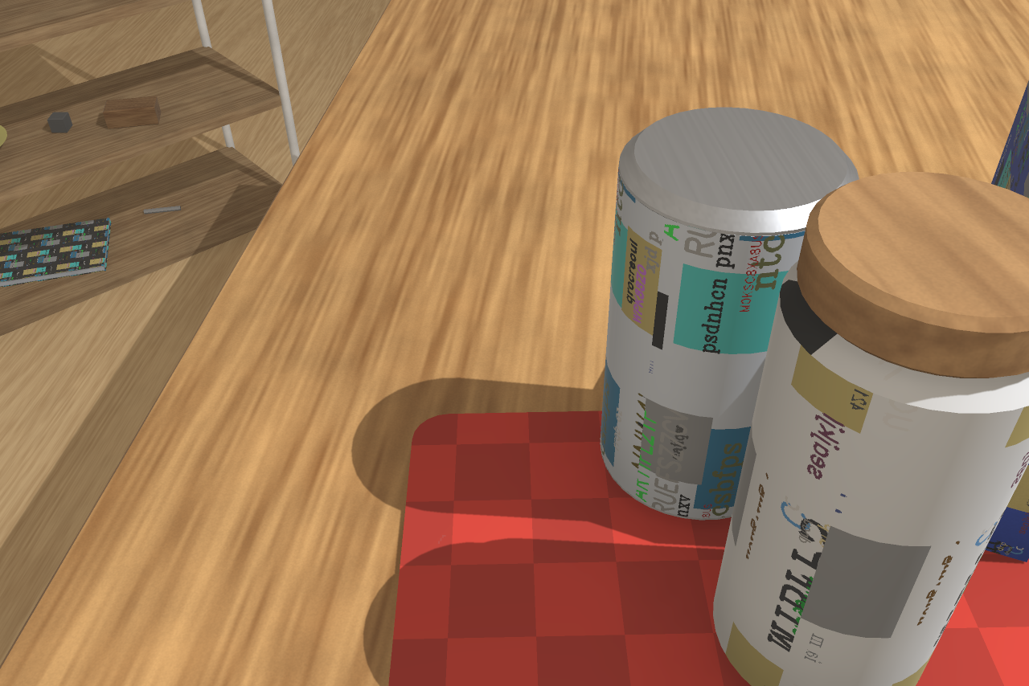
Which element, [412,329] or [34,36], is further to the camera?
[34,36]

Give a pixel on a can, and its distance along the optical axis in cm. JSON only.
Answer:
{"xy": [702, 294], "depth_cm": 25.2}

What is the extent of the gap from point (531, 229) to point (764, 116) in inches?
7.56

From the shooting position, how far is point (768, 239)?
9.38 inches

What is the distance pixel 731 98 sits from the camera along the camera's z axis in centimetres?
56.2

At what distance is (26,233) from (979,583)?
167.9cm

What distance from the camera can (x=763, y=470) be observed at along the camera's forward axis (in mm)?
223

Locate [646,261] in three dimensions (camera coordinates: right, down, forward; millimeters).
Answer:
(37, -23, 258)

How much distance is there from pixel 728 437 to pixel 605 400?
47 millimetres

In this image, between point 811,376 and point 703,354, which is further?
point 703,354

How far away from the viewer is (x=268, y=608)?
0.295 metres

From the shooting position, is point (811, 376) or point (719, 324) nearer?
point (811, 376)

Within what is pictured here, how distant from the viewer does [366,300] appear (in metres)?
0.415

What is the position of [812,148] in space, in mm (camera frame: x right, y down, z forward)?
(83, -55, 262)

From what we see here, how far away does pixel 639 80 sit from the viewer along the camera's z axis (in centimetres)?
58.2

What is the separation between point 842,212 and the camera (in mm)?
196

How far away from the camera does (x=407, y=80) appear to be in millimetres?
587
